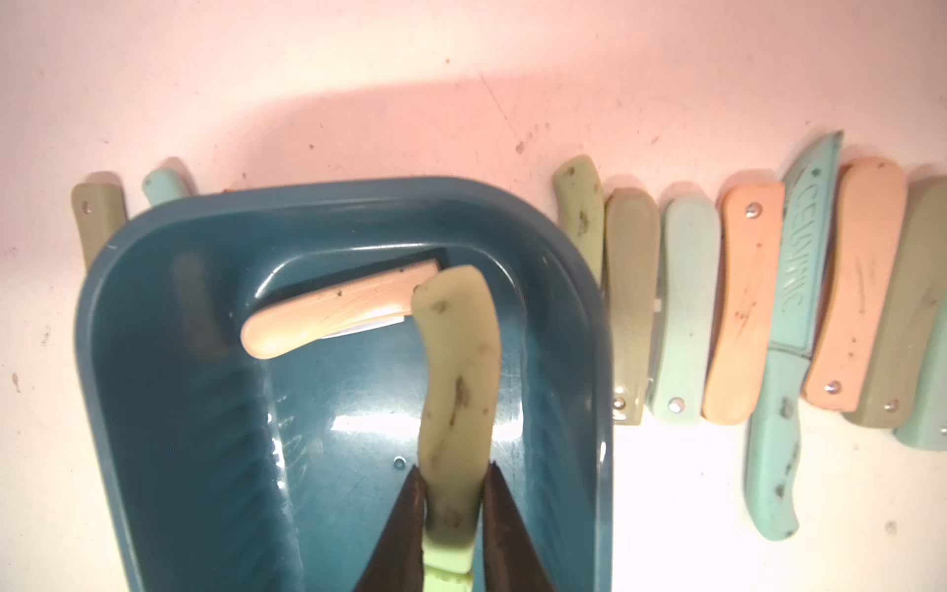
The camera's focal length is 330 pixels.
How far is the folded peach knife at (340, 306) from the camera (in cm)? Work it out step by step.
Physical span ≈ 2.2 cm
Opposite edges: (334, 285), (348, 333)
Apparent span = √((348 − 334)² + (333 − 285)²) = 50 px
Depth = focal length × physical span ÷ apparent span = 330 × 2.2 ÷ 50 = 14.5 cm
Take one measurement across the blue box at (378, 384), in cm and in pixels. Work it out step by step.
Physical span ≈ 17.9 cm
Opposite edges: (81, 384), (609, 384)
Apparent span = 609 − 81 = 528 px
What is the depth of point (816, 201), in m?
0.138
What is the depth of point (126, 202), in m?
0.166
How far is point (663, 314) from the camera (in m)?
0.148
